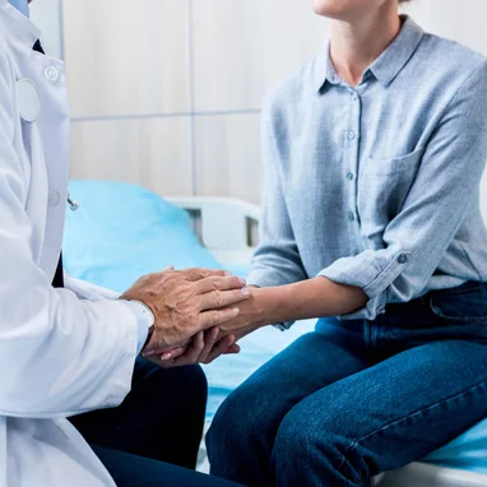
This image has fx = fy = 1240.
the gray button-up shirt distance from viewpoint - 176 centimetres
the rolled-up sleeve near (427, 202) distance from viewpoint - 170 centimetres
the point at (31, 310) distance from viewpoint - 128 centimetres
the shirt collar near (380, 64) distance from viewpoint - 180 centimetres
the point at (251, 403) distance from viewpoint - 167 centimetres
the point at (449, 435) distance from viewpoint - 164 centimetres
